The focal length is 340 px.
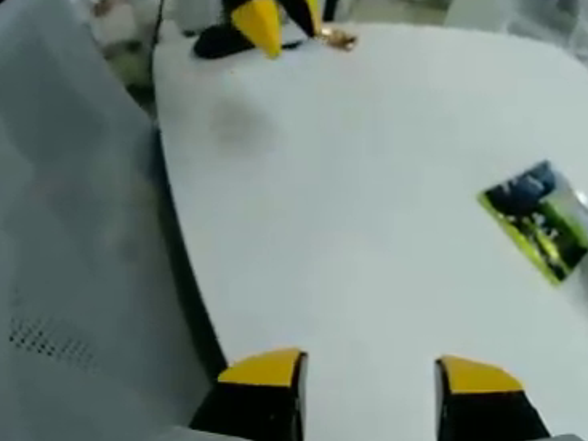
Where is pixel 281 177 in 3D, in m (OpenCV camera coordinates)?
(-0.011, -0.036, 0.284)

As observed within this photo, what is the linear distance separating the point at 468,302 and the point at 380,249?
0.255 feet

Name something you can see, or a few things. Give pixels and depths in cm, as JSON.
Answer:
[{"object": "pouch", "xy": [540, 215], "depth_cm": 26.9}]

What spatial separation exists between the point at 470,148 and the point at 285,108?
0.679 ft

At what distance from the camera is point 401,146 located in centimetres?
32.1

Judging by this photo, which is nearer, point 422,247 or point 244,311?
point 244,311

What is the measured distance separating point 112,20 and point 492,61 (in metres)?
1.320

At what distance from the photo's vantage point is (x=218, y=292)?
0.716 feet

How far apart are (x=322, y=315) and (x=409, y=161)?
0.178 metres

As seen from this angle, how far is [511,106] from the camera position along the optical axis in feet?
1.343

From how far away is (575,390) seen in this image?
0.168m

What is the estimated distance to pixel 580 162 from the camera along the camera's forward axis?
0.344 metres

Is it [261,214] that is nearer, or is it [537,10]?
[261,214]

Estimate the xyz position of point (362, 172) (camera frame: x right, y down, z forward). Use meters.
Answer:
(0.061, -0.043, 0.294)

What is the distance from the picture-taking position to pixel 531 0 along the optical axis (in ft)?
4.081

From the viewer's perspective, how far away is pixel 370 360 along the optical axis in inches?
7.68

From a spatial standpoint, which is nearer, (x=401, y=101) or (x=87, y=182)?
(x=87, y=182)

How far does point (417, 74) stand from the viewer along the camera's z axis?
0.424 m
